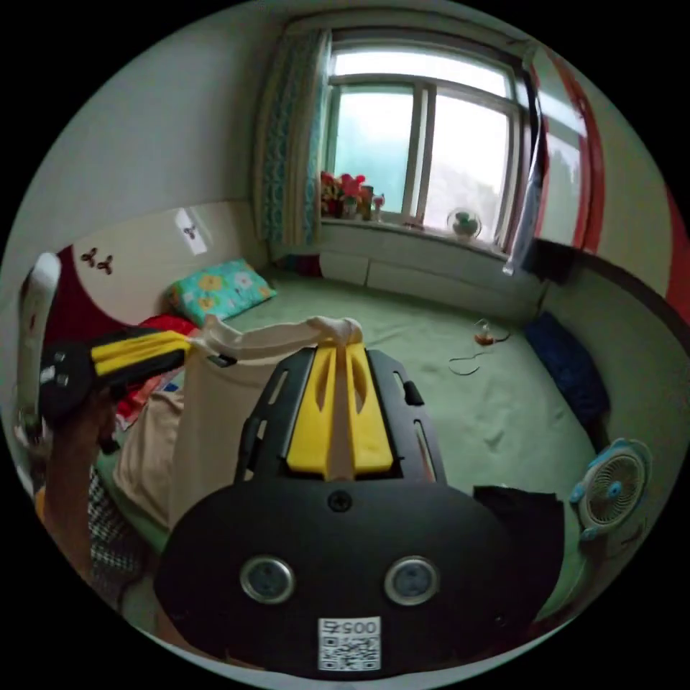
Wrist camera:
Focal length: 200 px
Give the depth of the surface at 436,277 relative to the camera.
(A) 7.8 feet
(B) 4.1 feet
B
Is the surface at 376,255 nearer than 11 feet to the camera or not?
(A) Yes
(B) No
A
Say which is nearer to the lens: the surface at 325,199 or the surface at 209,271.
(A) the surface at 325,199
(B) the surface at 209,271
B
